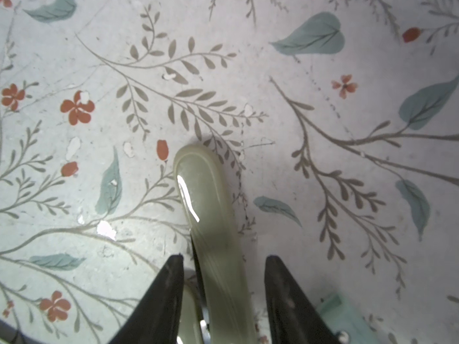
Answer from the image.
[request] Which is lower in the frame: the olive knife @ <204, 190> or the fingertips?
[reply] the fingertips
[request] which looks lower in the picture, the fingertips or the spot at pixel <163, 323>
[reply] the spot at pixel <163, 323>
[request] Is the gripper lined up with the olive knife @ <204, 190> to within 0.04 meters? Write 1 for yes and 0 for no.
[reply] 1
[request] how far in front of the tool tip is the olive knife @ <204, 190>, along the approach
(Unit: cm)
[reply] approximately 1.9 centimeters
